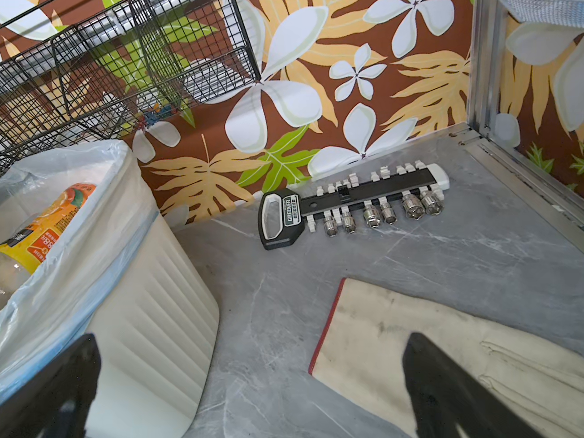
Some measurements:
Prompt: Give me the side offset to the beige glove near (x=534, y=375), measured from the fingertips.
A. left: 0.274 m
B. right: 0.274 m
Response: B

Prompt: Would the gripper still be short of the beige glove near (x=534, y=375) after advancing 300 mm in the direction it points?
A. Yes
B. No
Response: B

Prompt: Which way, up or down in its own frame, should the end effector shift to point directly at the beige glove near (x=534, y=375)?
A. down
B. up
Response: A

